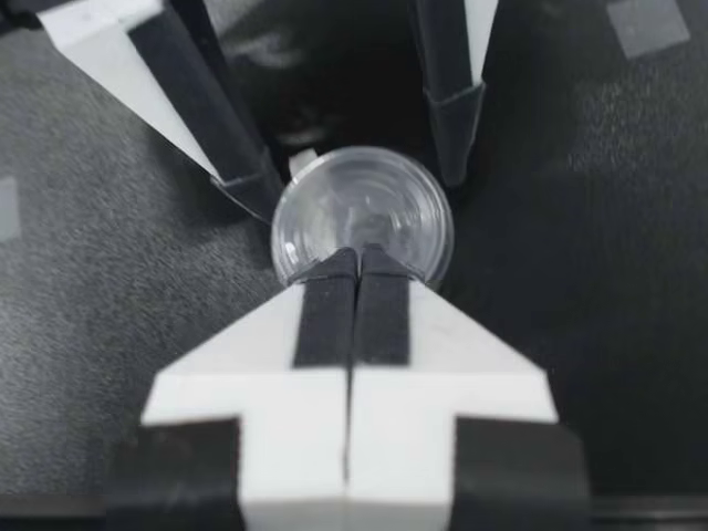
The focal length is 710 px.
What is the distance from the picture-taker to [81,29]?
0.132 m

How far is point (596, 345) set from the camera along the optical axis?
190mm

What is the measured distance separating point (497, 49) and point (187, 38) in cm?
10.8

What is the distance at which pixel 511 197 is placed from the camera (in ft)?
0.668

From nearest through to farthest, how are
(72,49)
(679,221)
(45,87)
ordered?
(72,49), (679,221), (45,87)

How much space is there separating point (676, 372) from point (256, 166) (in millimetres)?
122

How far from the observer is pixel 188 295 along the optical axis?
21.6cm

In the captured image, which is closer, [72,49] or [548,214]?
[72,49]

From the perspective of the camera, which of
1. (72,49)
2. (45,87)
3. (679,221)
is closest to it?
(72,49)

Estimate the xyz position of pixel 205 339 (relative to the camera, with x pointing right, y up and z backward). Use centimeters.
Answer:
(-4.4, -1.9, -21.2)

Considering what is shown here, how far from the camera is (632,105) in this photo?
203 mm

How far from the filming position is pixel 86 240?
22.7 centimetres

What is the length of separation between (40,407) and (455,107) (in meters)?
0.153

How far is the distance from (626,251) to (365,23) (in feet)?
0.351

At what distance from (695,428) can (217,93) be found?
0.476 feet

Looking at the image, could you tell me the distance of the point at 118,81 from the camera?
0.141 m

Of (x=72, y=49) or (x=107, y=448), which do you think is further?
(x=107, y=448)

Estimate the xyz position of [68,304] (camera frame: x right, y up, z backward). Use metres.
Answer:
(-0.089, -0.009, -0.223)

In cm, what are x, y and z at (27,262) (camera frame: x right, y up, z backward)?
(-10.5, 0.4, -22.9)

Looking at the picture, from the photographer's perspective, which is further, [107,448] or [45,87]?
[45,87]

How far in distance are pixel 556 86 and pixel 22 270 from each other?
17.7cm

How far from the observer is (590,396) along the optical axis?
188mm

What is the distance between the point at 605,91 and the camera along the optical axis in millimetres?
205
